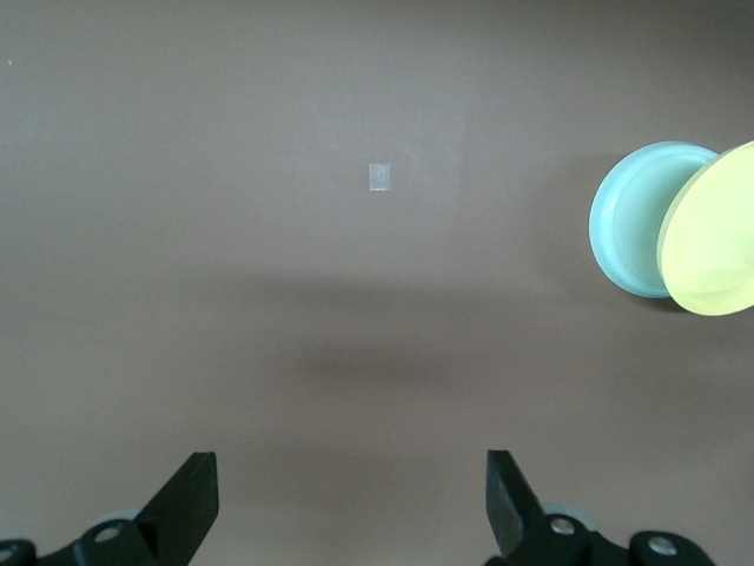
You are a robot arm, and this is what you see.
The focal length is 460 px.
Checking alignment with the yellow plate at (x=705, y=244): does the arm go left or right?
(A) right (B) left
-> A
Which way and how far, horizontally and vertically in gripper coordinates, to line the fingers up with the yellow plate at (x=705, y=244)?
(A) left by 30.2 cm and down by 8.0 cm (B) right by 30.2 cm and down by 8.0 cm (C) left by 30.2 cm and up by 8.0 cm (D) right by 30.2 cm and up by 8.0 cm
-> D
